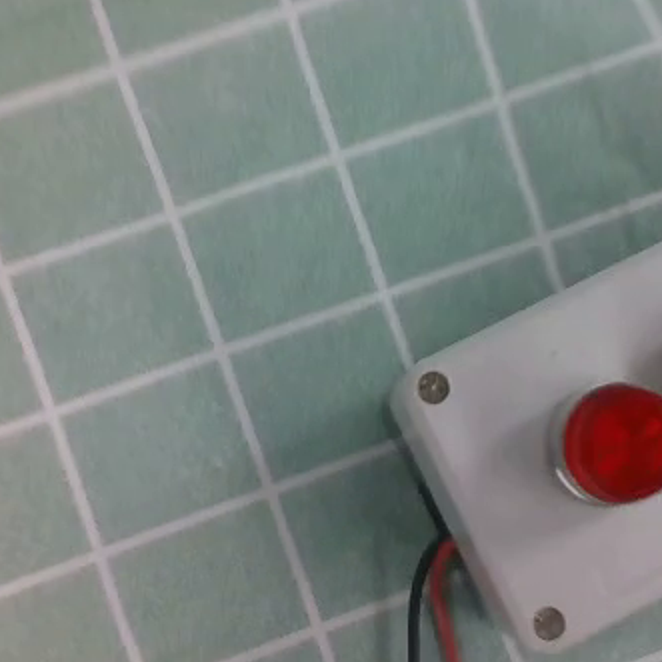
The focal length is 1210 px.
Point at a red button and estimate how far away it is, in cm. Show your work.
Location: (621, 435)
Endpoints: (624, 385), (624, 501)
Size in pixels = 501 − 385 = 116 px
Actual size ≈ 2.4 cm
Depth = focal length × actual size / size in pixels = 1210 × 2.4 / 116 = 25.0 cm
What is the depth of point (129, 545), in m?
0.322
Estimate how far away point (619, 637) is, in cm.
32.9
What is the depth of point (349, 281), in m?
0.330
